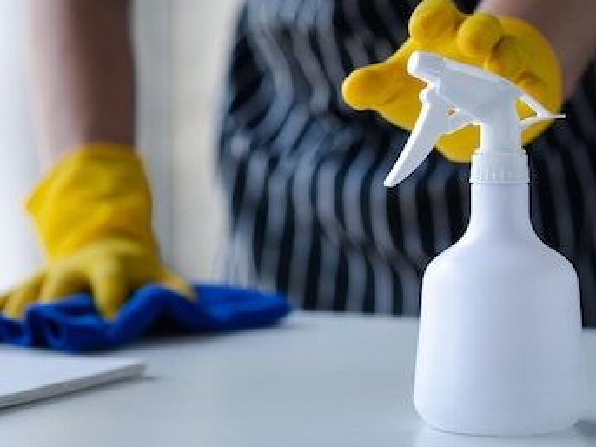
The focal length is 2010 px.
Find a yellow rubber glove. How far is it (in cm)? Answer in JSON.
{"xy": [92, 233], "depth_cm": 164.6}
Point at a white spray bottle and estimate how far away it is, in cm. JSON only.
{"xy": [494, 275], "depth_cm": 115.8}
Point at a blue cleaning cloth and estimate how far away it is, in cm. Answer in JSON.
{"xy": [125, 326], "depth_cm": 146.2}
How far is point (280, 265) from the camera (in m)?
2.034
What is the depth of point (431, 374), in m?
1.182
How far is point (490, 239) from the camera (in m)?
1.172
